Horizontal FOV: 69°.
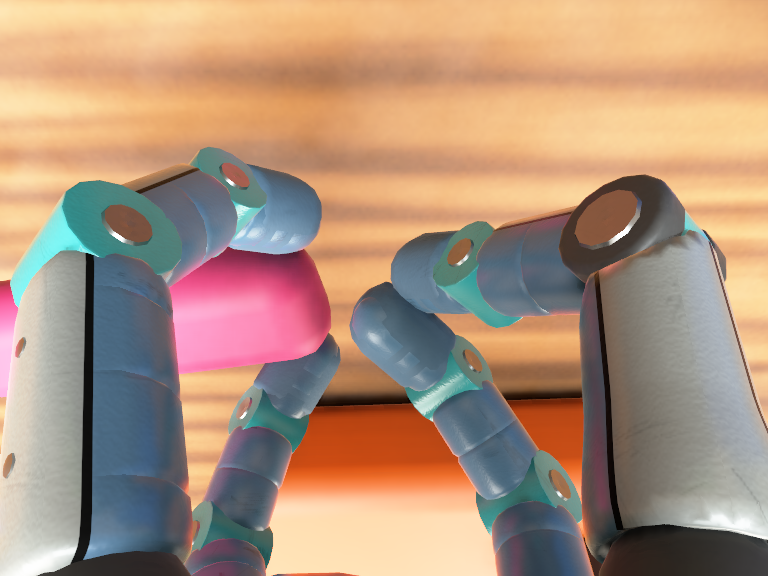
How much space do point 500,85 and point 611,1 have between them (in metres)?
0.038

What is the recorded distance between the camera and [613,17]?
0.545ft

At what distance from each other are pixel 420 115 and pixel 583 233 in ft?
0.403

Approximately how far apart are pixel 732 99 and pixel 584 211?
148 mm

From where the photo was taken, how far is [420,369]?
0.110 metres

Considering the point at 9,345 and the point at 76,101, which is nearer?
the point at 9,345

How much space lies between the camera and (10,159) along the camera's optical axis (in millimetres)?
188

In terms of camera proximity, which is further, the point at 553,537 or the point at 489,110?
the point at 489,110

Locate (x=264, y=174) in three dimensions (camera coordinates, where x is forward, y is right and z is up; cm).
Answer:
(9.9, -2.1, 2.0)

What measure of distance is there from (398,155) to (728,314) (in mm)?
144

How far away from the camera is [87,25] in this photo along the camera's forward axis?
0.164 m

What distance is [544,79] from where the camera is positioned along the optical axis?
0.579 feet

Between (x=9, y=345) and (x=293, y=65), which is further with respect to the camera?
(x=293, y=65)

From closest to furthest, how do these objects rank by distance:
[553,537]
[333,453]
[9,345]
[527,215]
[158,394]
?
[158,394], [553,537], [9,345], [527,215], [333,453]

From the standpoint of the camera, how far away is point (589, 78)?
0.177 meters

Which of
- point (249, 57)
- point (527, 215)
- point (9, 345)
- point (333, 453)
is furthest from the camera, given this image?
point (333, 453)

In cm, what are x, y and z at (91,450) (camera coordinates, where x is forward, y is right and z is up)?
(4.8, -2.5, -1.4)

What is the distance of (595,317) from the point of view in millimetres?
62

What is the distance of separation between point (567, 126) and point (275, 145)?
9.8 centimetres

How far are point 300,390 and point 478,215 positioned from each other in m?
0.107

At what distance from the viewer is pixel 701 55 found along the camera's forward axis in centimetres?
17.3

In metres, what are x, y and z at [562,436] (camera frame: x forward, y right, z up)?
(0.234, 0.075, -0.062)

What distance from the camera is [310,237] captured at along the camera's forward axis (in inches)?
4.29
